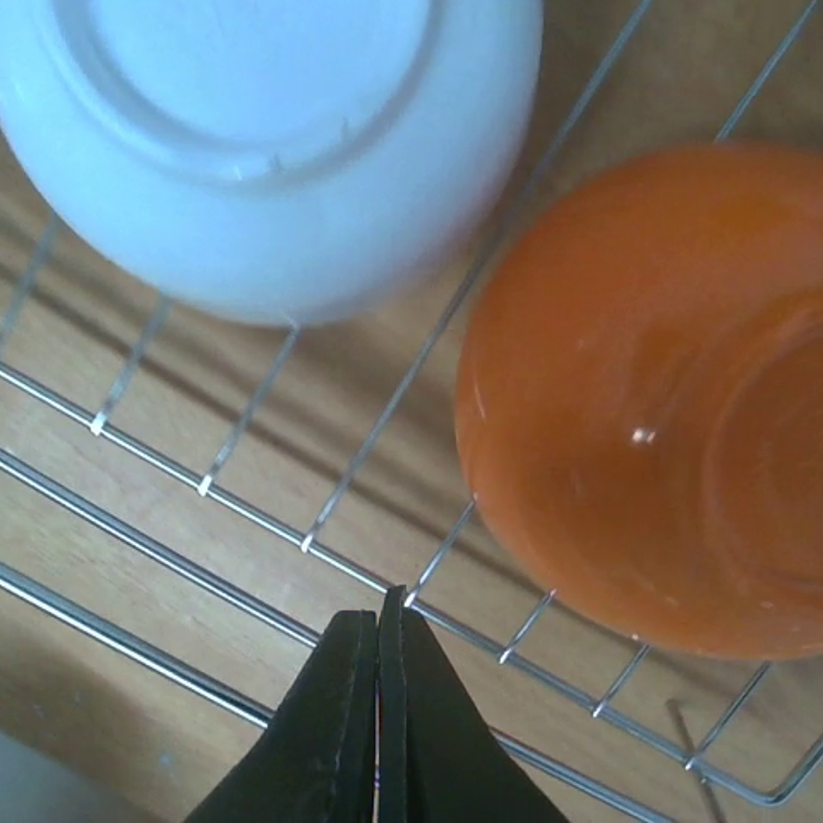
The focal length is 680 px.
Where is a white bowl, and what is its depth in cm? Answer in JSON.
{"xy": [278, 158], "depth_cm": 10.5}
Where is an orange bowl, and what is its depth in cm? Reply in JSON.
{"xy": [693, 390], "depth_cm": 11.0}
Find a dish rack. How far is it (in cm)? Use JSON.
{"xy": [684, 753], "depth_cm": 21.1}
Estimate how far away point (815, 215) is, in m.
0.109
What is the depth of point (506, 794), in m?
0.051
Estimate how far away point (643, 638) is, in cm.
14.4
